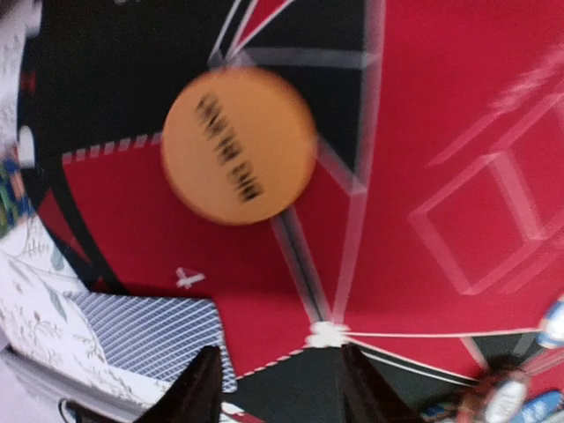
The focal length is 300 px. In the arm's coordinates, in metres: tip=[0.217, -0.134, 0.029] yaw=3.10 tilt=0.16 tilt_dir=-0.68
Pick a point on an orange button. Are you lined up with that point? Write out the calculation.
Orange button: at (239, 145)
Spot straight below the gripper: (287, 318)
Error right in the picture: about -0.015 m
Error up in the picture: about 0.067 m
Picture right, in the arm's axes = (cos(yaw), sin(yaw)) = (cos(3.10), sin(3.10)) = (-0.999, 0.042)
Picture up, in the arm's axes = (-sin(yaw), cos(yaw)) = (-0.042, -0.999)
Move = error right * picture right + error up * picture up = -0.015 * (-0.999, 0.042) + 0.067 * (-0.042, -0.999) = (0.012, -0.068) m
Target = tip + move = (0.217, -0.134) + (0.012, -0.068) = (0.229, -0.202) m
Length of the move = sqrt(0.012^2 + (-0.068)^2) = 0.069 m
Lined up (within 0.02 m)? 0.069 >= 0.02, so no
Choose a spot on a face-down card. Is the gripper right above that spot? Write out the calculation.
Face-down card: at (151, 330)
Spot straight below the gripper: (287, 318)
Error right in the picture: about -0.067 m
Error up in the picture: about -0.021 m
Picture right, in the arm's axes = (cos(yaw), sin(yaw)) = (cos(3.10), sin(3.10)) = (-0.999, 0.042)
Picture up, in the arm's axes = (-sin(yaw), cos(yaw)) = (-0.042, -0.999)
Move = error right * picture right + error up * picture up = -0.067 * (-0.999, 0.042) + (-0.021) * (-0.042, -0.999) = (0.068, 0.018) m
Target = tip + move = (0.217, -0.134) + (0.068, 0.018) = (0.285, -0.116) m
Length of the move = sqrt(0.068^2 + 0.018^2) = 0.070 m
Lined up (within 0.02 m)? 0.070 >= 0.02, so no
